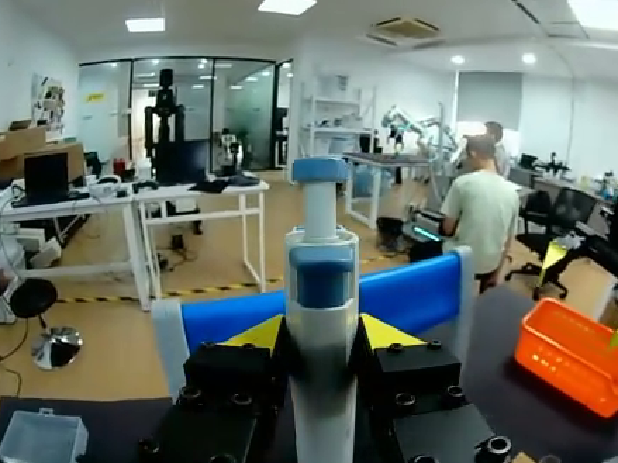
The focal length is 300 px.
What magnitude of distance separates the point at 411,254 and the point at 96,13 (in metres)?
4.535

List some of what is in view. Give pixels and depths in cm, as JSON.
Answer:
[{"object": "pipette", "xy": [323, 275], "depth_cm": 9.0}]

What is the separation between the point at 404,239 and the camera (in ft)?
9.465

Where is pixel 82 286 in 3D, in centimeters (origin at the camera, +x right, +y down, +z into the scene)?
(-171.5, 45.8, 176.5)

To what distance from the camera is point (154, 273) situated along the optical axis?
1.613 m

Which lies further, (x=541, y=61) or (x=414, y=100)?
(x=414, y=100)

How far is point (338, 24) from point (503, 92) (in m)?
3.381

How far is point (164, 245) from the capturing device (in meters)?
2.572

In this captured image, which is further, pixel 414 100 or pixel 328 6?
pixel 414 100

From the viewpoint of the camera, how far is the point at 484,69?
4377mm

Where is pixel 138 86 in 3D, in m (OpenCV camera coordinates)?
(-3.204, -2.603, 4.410)

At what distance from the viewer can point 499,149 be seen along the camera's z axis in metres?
2.411

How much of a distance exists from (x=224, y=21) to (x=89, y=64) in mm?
2846

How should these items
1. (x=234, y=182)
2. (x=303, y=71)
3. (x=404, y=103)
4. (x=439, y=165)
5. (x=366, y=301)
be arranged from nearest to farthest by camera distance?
1. (x=366, y=301)
2. (x=234, y=182)
3. (x=439, y=165)
4. (x=303, y=71)
5. (x=404, y=103)

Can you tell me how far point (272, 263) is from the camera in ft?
7.854

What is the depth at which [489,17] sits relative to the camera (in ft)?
7.555

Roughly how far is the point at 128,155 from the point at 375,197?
14.857 feet

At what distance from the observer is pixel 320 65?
4336mm
